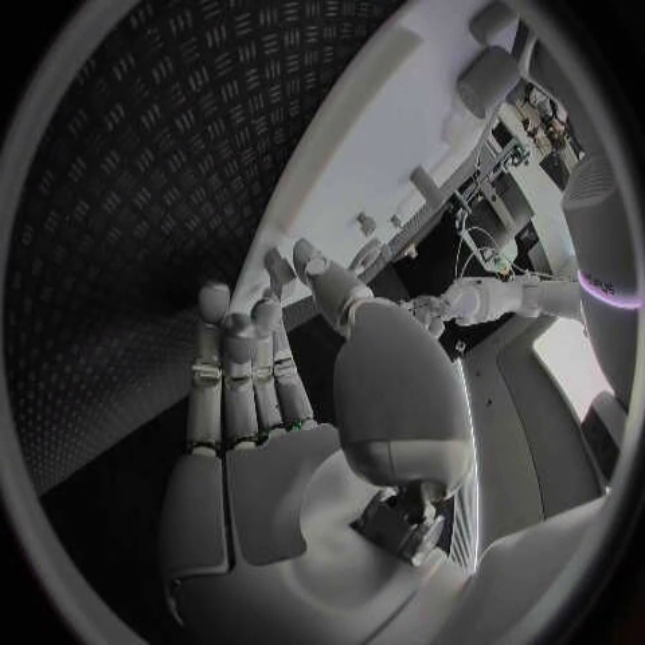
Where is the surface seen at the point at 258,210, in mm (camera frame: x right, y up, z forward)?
(-33, 51, 92)

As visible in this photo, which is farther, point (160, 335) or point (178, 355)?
point (178, 355)

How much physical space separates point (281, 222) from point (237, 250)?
0.110ft

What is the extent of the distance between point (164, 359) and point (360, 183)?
0.605 feet

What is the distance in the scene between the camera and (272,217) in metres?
0.09

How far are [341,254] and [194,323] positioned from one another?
186mm

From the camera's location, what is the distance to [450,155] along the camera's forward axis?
0.582 ft

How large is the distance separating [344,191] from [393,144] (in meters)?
0.04

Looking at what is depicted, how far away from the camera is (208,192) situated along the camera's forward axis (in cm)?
6.4

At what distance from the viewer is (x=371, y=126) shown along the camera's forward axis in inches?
2.57

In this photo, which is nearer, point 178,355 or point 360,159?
point 360,159

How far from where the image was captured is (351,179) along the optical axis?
0.298 feet

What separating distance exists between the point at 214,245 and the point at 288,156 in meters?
0.06

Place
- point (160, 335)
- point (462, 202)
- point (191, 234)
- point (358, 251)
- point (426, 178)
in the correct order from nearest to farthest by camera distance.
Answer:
1. point (191, 234)
2. point (160, 335)
3. point (426, 178)
4. point (358, 251)
5. point (462, 202)

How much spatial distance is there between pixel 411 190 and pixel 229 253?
0.25m

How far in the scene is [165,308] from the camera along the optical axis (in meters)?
0.09

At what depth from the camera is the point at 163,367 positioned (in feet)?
0.41

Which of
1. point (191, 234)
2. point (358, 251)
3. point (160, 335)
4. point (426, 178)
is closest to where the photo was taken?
point (191, 234)

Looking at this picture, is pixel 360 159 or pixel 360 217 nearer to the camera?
pixel 360 159

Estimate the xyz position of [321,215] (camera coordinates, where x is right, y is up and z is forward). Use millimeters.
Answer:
(3, 52, 103)

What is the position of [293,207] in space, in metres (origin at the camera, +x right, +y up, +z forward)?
(-0.012, 0.048, 0.086)

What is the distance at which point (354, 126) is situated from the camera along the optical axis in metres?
0.06

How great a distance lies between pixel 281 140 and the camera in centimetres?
6.8
